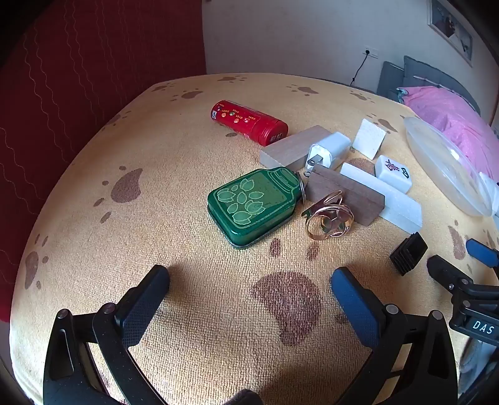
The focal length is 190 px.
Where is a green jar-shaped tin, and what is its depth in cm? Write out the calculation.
Pixel: (252, 206)
Edge pixels: (241, 176), (275, 229)
Size in the image = sqrt((275 - 241)^2 + (229 - 176)^2) = 63 px
Real size ≈ 4.2 cm
Depth = focal length * real size / size in the image = 190 * 4.2 / 63 = 12.7 cm
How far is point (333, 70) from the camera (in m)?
1.164
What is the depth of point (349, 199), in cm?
12.1
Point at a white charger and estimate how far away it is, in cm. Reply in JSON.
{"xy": [330, 151], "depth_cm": 13.7}
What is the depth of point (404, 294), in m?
0.095
